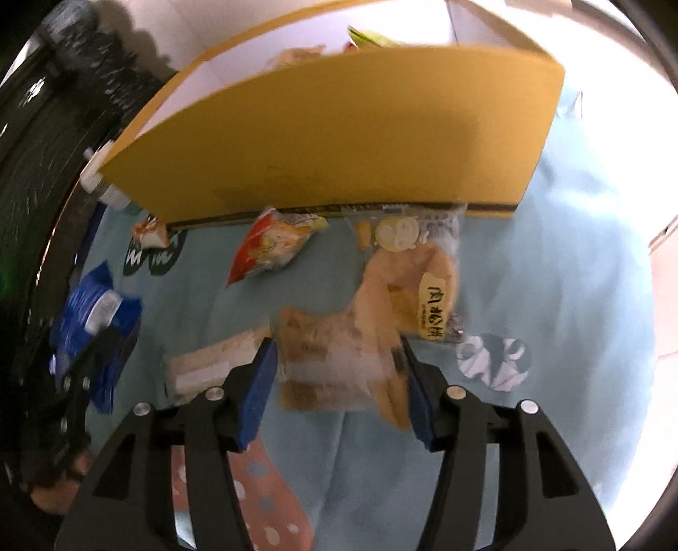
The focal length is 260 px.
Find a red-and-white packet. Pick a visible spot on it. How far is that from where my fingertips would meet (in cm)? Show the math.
Where the fingertips would meet: pixel (338, 349), depth ~ 12.9 cm
Red-and-white packet: pixel (271, 248), depth ~ 15.5 cm
Forward = object depth - fingertip depth = 15.5 - 12.9 = 2.6 cm
Right of the fingertips ~ -4.0 cm
Down from the fingertips ~ -5.4 cm
Distance = sqrt(forward**2 + right**2 + down**2) = sqrt(2.6**2 + (-4.0)**2 + (-5.4)**2) = 7.2 cm
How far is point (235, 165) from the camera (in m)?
0.137
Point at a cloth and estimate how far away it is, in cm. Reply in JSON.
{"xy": [551, 297], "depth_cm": 12.0}
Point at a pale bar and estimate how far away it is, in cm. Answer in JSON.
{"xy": [212, 365], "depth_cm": 15.4}
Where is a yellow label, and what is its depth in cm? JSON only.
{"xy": [424, 288], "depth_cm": 12.2}
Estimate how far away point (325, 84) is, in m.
0.083
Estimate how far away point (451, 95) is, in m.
0.076
